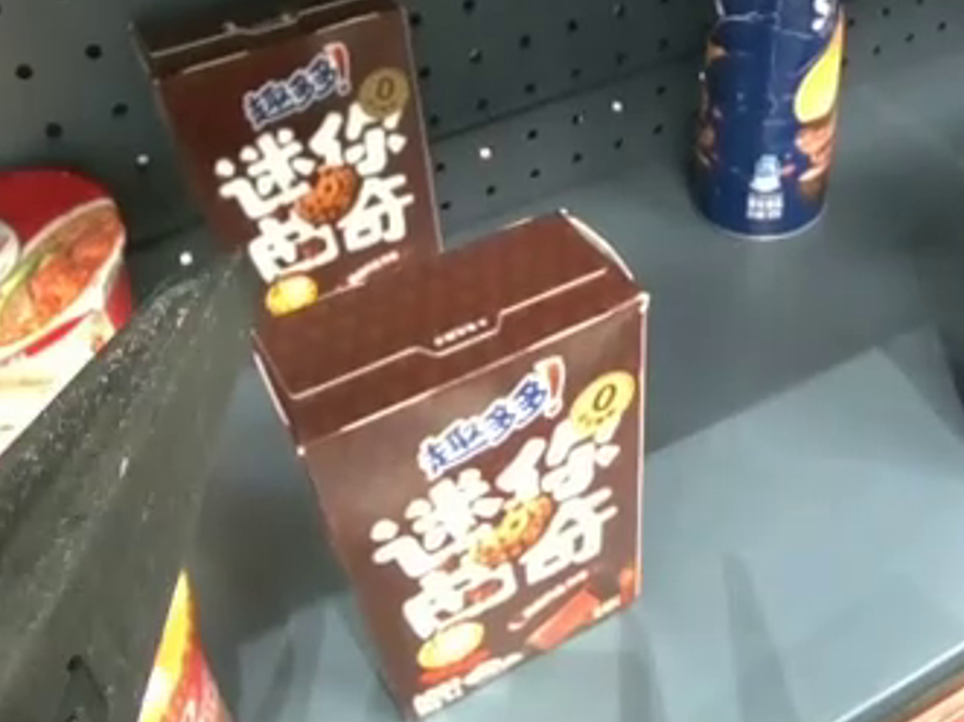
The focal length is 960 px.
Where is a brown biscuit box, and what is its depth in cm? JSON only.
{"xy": [455, 374], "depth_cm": 21.3}
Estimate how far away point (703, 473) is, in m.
0.375
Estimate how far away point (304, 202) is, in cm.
36.7
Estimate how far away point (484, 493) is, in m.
0.243
